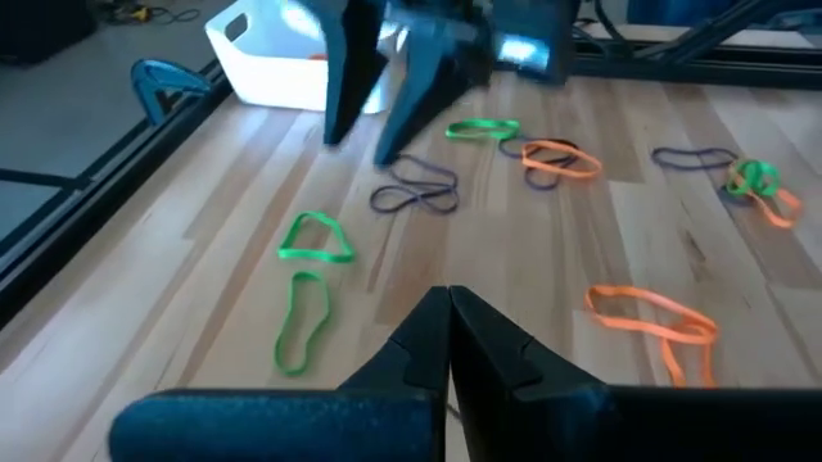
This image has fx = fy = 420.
- Do we move right or left to line up with the white basket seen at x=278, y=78? Reply in plain English.
- Relative to my fingers, the white basket is on my left.
- would 20 cm of forward travel leave the gripper short of the white basket
Reply YES or NO.
- YES
